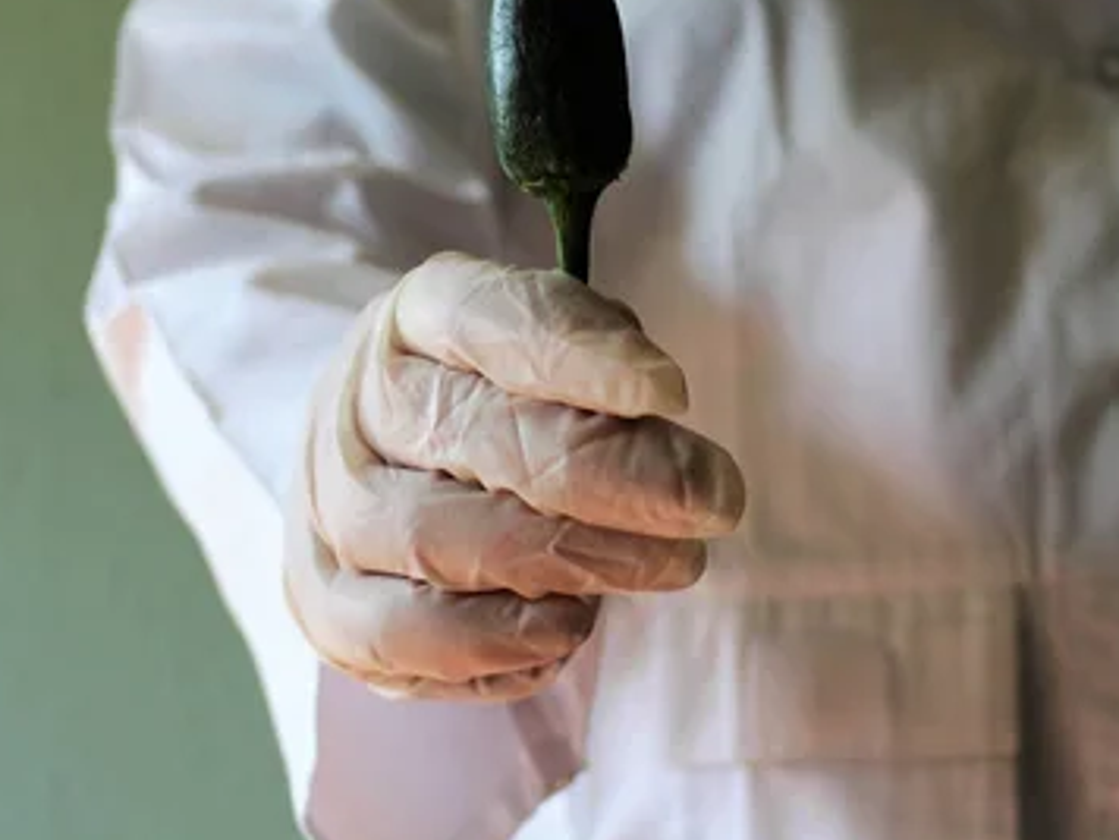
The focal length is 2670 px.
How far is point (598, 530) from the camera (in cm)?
57.1
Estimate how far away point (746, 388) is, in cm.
71.1
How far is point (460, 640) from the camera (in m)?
0.58
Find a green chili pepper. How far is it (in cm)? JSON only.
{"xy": [557, 45], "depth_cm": 50.6}
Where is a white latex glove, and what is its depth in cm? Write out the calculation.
Pixel: (491, 482)
Endpoints: (325, 659), (639, 325)
Size in the image = sqrt((639 - 325)^2 + (659 - 325)^2) = 458 px
Physical size: about 9.9 cm
Depth = focal length * physical size / size in the image = 2670 * 9.9 / 458 = 57.7 cm
